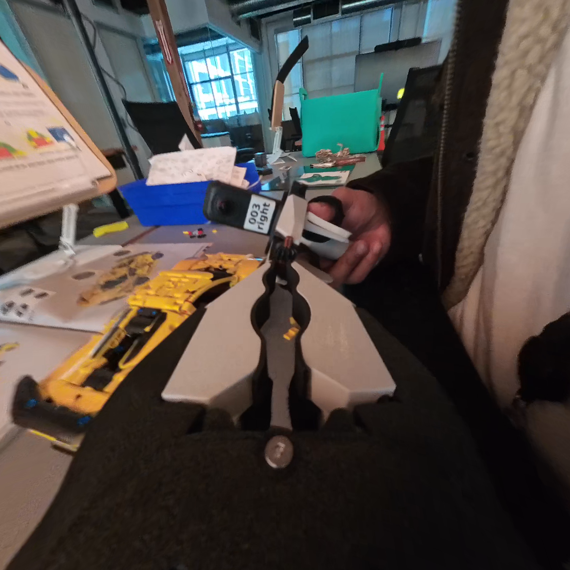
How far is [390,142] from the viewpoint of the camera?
1236 millimetres

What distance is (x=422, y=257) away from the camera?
29.0 cm

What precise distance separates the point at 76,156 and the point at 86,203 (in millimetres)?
4331

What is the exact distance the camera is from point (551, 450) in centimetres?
12.5

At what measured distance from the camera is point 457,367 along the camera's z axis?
18.0 cm

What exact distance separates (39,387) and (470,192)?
1.163 feet

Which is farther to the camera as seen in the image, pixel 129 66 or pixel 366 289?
pixel 129 66

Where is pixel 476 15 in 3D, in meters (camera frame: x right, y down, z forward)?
(0.103, -0.144, 0.128)

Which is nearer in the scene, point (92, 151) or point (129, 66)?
point (92, 151)

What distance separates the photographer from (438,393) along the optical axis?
0.07m

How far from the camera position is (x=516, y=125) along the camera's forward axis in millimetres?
139

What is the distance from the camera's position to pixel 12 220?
0.34m

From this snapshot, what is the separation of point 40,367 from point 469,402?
1.232 feet

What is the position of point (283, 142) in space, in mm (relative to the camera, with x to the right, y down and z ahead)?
(-22, -1922, 3215)

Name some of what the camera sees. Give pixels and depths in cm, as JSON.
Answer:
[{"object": "instruction booklet", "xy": [92, 277], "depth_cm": 39.3}, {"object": "blue bin", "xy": [172, 200], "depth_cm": 56.3}, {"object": "propped display board", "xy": [37, 139], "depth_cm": 38.6}, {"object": "tabletop", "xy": [28, 481], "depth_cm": 16.9}]

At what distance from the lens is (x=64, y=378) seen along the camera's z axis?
0.18 m

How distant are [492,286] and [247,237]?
1.348 feet

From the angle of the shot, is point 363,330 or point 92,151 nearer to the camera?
point 363,330
